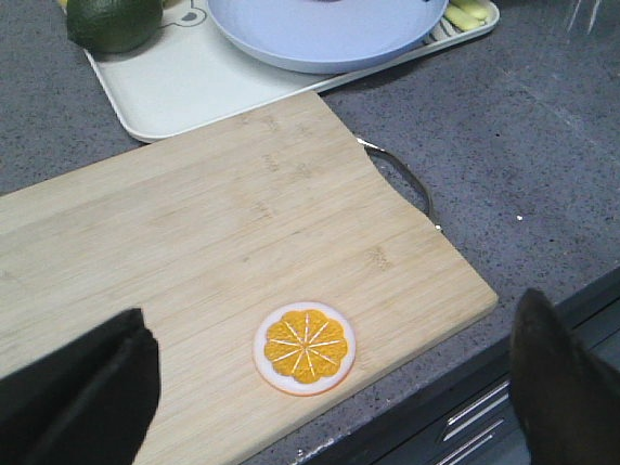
The distance between the lens and the orange slice is 12.0 inches.
Measured in 3D, the distance from the wooden cutting board at column 217, row 249 to the orange slice at column 305, row 346 is 3.6 inches.
From the viewpoint of this photo, the wooden cutting board is 13.7 inches away.
A gripper closing on the orange slice needs an opening of about 2.3 inches.
